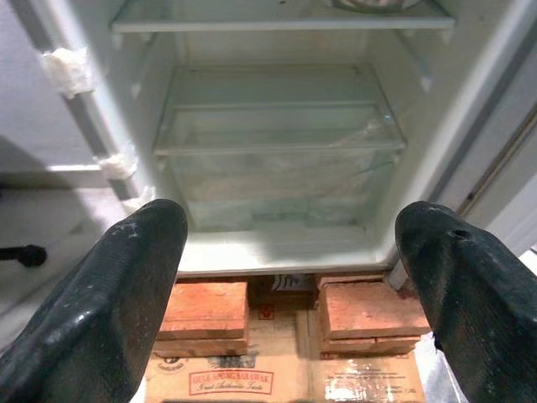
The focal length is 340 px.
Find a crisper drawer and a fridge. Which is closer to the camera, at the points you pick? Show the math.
Crisper drawer: pixel (241, 191), depth ~ 58.6 cm
Fridge: pixel (297, 159), depth ~ 53.2 cm
Depths: 53.2 < 58.6
Closer: fridge
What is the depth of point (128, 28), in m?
0.365
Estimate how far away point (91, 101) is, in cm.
33.0
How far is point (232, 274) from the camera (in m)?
0.633
